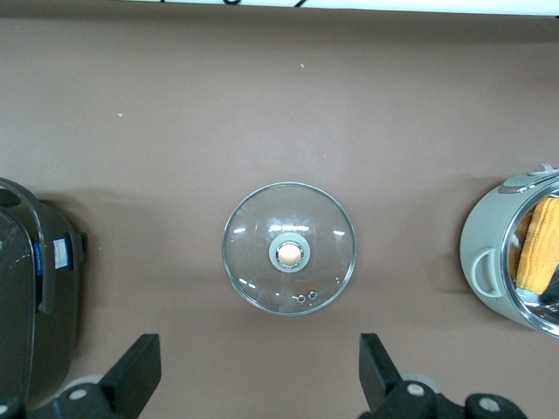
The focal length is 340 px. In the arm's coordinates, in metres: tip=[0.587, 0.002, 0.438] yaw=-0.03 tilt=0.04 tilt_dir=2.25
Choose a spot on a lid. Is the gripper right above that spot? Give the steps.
Lid: pixel (290, 246)
Where the gripper would land: (283, 235)
Error right in the image ≈ 0.013 m
Error up in the image ≈ -0.017 m
Image right, in the arm's axes = (cos(yaw), sin(yaw)) = (cos(-0.03), sin(-0.03)) = (1.000, -0.030)
Image up, in the arm's axes = (-sin(yaw), cos(yaw)) = (0.030, 1.000)
Move = error right * image right + error up * image up = 0.013 * (1.000, -0.030) + (-0.017) * (0.030, 1.000) = (0.012, -0.017) m
Target = tip + move = (0.587, 0.002) + (0.012, -0.017) = (0.599, -0.015) m
Distance to move = sqrt(0.012^2 + (-0.017)^2) = 0.021 m
Lined up (within 0.02 m)? 0.021 >= 0.02, so no
